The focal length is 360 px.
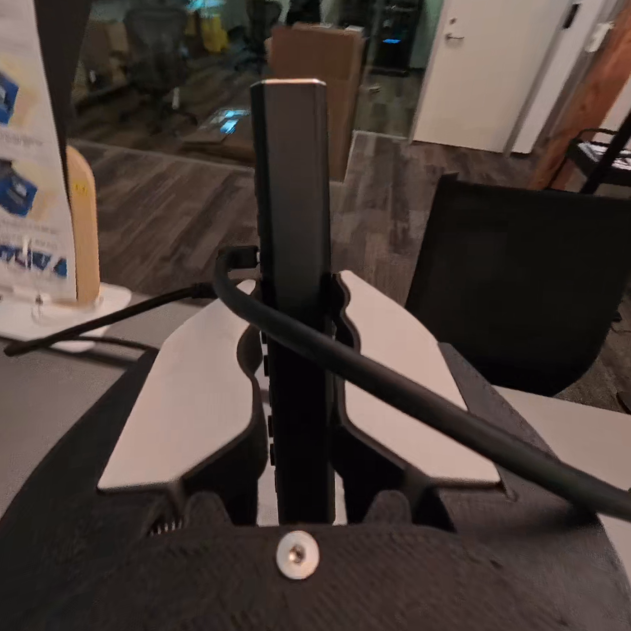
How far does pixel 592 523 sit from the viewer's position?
2.36 inches

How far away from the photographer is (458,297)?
31.12 inches

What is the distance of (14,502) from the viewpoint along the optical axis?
6.1 cm

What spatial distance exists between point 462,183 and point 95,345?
73.7 cm

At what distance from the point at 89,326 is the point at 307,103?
0.44 meters

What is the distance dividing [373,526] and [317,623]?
0.046 feet

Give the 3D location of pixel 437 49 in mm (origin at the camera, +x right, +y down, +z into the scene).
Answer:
(1073, -2357, 3162)

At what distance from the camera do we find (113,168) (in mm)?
2645

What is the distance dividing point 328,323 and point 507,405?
0.07m

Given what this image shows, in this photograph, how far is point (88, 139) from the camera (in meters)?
2.98

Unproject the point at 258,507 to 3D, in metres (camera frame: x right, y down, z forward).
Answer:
(-0.077, 0.254, 0.493)

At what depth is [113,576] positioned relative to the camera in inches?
1.91

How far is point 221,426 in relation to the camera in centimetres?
7.3

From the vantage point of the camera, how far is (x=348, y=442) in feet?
0.24

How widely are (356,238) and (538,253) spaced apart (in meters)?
1.61

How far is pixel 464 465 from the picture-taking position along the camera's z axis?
6.8 centimetres

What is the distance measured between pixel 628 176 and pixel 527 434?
7.219 ft

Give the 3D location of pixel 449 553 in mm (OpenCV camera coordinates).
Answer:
(18, 33, 52)
